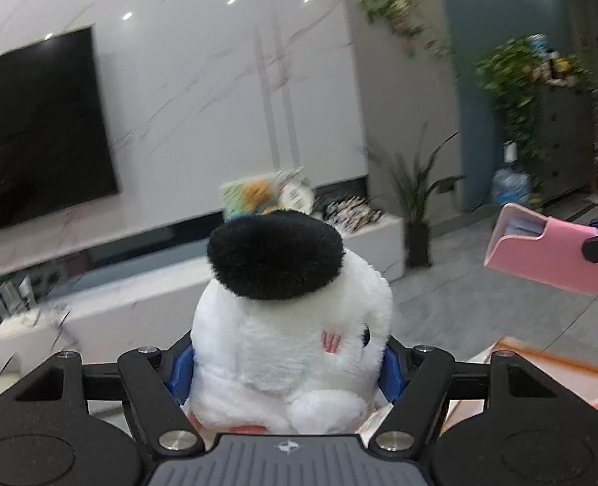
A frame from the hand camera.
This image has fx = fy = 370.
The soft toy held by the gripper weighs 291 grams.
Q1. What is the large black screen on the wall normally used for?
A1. Watching shows and videos

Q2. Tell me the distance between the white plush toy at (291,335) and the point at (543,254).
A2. About 0.20 metres, straight-line.

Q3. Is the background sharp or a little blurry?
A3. The background looks a little blurry.

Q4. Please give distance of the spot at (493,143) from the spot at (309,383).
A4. Approximately 2.71 metres.

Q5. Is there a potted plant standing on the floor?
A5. Yes, a potted plant with long leaves stands on the floor.

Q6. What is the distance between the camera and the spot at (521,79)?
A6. Roughly 1.98 metres from the viewpoint.

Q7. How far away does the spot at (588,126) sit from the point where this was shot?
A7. 2.37 metres from the camera.

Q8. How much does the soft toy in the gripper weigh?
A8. 291 grams

